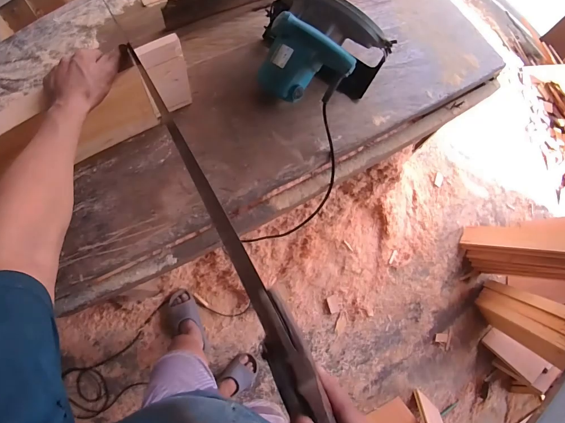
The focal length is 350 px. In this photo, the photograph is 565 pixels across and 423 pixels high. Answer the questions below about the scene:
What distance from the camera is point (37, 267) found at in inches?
9.03

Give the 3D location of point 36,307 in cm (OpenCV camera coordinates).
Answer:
(-16.7, 7.0, 19.0)

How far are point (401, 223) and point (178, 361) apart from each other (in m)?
1.16

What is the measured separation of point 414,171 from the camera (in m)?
1.61

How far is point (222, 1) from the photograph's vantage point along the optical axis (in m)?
0.64

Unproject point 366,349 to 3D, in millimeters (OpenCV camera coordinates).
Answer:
(388, 569, 1375)

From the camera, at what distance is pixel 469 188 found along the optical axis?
1694mm

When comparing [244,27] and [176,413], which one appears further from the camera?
[244,27]

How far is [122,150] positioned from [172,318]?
0.86 metres

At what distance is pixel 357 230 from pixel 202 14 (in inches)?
41.53

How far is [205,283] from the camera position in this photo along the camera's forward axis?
130.0cm

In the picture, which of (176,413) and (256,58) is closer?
(176,413)

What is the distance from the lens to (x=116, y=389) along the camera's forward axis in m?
1.16

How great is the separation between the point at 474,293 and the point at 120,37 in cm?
180.7

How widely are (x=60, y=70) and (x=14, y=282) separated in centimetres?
31.3

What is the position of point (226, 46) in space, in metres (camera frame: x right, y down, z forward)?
(-0.098, -0.342, 0.653)

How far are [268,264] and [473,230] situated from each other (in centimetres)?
107.6

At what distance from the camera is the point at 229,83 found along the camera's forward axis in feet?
2.08

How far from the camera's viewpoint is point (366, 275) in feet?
4.75

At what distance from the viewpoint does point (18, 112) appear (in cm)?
37.0
